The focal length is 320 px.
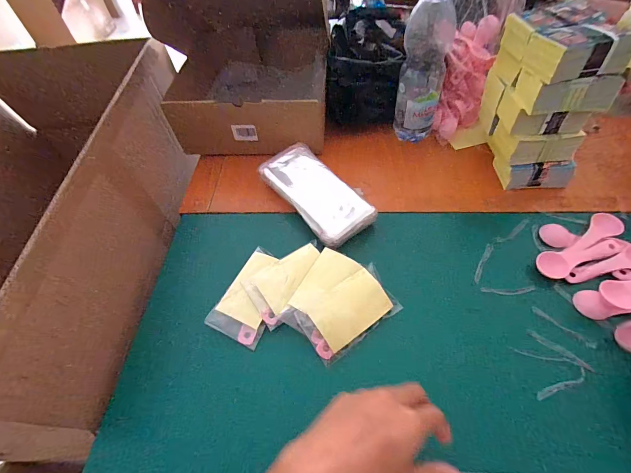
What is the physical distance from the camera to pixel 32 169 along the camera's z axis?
0.70 metres

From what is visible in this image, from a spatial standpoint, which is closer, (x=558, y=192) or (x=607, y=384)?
(x=607, y=384)

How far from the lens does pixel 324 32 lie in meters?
0.66

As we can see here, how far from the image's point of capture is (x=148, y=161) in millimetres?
497

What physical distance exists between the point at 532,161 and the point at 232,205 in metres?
0.45

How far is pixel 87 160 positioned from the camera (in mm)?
376

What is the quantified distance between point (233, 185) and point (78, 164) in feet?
0.72

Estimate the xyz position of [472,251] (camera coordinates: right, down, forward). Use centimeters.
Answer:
(21.1, 2.0, 42.5)

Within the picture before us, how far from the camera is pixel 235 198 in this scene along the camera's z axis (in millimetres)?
515

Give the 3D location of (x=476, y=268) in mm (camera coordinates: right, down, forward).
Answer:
(209, 42, 411)

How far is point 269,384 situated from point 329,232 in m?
0.20

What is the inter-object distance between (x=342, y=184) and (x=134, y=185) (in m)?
0.30

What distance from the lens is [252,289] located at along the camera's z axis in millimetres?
392

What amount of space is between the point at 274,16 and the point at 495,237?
588 millimetres

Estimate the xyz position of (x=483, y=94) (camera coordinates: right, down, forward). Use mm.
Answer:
(275, -232, 516)

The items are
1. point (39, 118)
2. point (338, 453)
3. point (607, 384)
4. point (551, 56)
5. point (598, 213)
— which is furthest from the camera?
point (39, 118)

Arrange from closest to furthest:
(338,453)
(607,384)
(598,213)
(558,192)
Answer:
(338,453), (607,384), (598,213), (558,192)

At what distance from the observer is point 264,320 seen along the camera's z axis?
378 millimetres

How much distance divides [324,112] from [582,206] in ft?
1.38

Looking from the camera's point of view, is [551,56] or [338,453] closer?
[338,453]

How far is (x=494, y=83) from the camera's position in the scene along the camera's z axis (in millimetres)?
486

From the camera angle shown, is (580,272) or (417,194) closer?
(580,272)

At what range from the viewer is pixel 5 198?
66.2 centimetres
